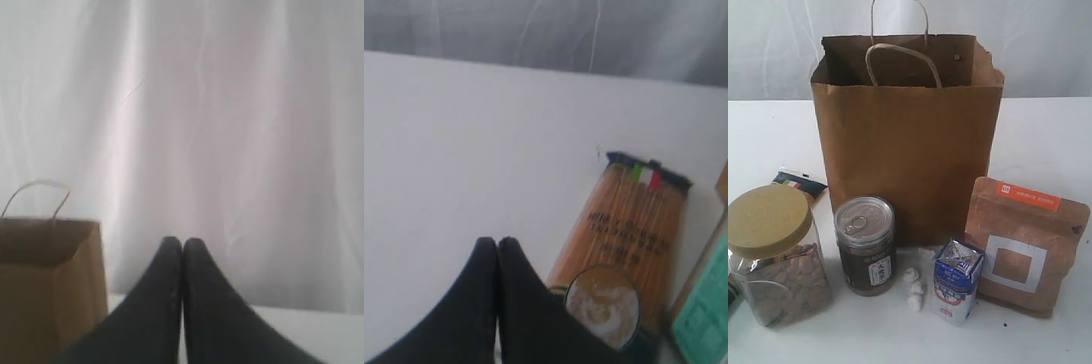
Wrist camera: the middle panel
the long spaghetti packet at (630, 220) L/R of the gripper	right
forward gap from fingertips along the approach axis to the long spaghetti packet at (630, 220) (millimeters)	206
